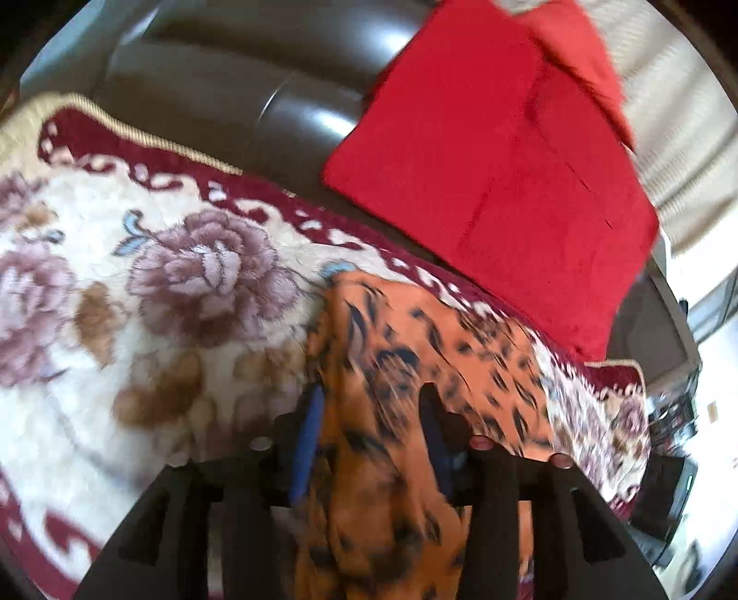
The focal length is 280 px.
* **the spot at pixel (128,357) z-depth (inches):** 4.9
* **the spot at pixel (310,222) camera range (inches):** 10.5
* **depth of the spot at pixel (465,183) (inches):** 14.0
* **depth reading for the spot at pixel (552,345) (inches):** 18.8
